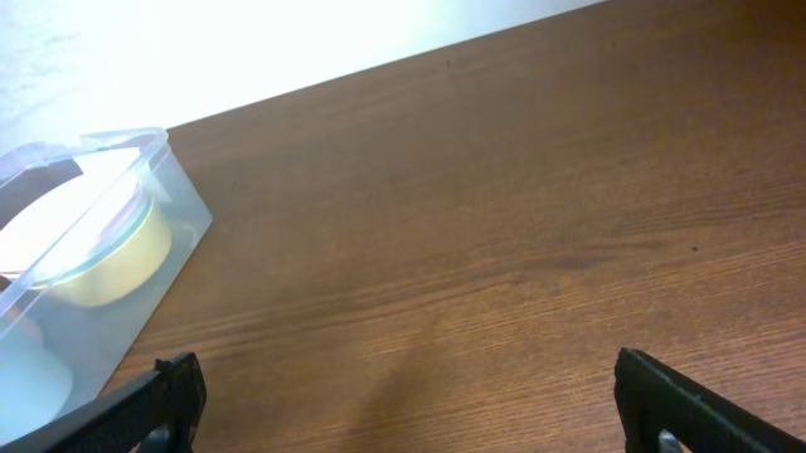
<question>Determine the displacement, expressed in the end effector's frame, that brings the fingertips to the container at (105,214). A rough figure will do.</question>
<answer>left 20 cm, down 4 cm, forward 18 cm</answer>
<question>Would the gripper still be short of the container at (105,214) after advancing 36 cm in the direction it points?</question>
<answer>no</answer>
